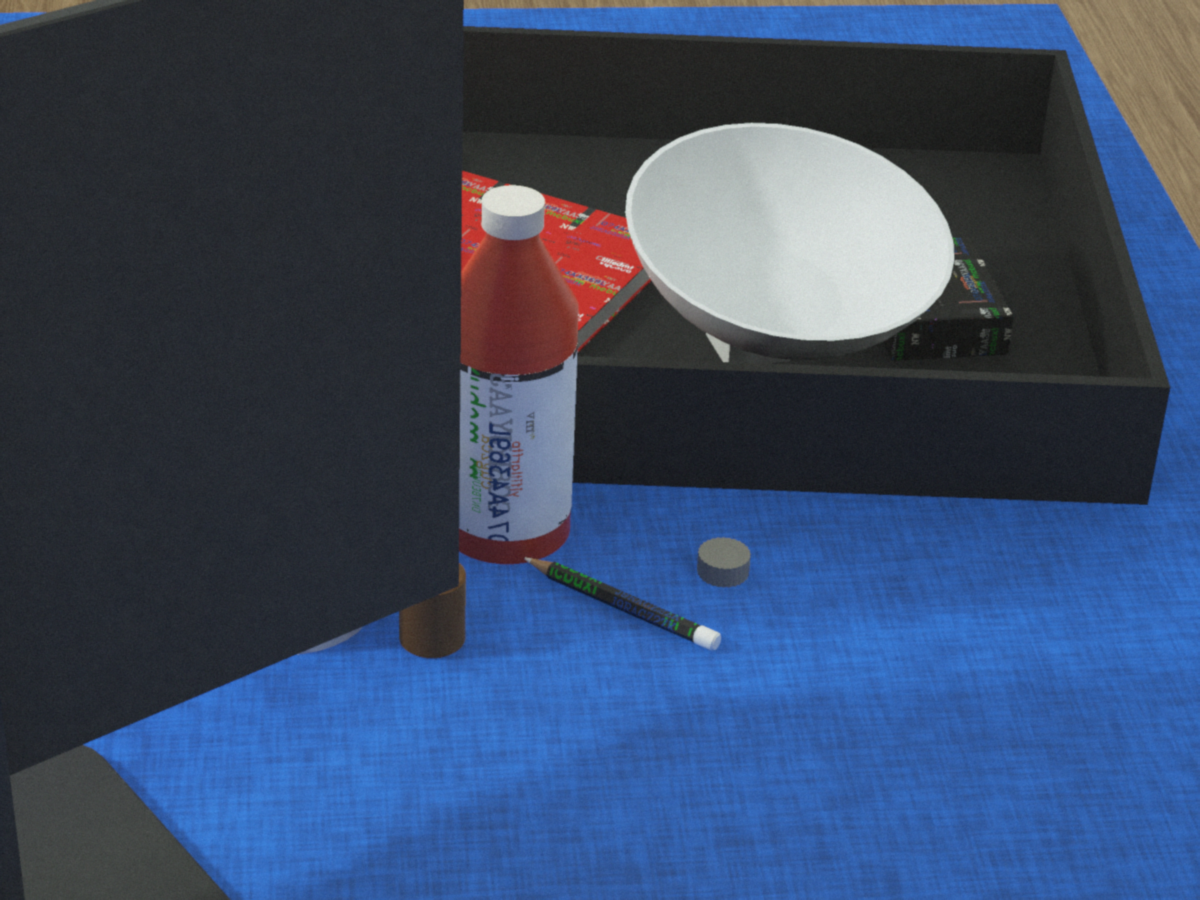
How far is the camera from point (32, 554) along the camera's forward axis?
100.9cm

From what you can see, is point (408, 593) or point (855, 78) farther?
point (855, 78)

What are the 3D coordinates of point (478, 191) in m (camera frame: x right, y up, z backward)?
(-0.075, 0.160, -1.604)

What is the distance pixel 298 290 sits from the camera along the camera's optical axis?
40.52 inches

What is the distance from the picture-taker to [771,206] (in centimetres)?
149.6

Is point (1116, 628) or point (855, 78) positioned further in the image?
point (855, 78)

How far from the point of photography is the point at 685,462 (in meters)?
1.373

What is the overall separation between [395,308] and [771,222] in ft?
1.548

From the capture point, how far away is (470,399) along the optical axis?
1269mm

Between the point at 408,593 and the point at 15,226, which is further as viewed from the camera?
the point at 408,593

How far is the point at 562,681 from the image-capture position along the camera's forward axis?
49.00 inches

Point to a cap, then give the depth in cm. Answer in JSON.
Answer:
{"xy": [723, 562], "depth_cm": 130.8}

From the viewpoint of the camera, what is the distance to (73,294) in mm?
962

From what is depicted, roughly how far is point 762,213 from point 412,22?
1.716 feet

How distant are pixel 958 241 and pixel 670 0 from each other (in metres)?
2.310

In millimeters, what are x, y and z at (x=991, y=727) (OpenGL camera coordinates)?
(186, -132, -1228)

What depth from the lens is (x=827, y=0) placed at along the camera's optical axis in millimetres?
3817

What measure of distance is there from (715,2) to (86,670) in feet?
9.401

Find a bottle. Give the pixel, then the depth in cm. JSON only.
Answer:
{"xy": [515, 387], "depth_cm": 125.9}
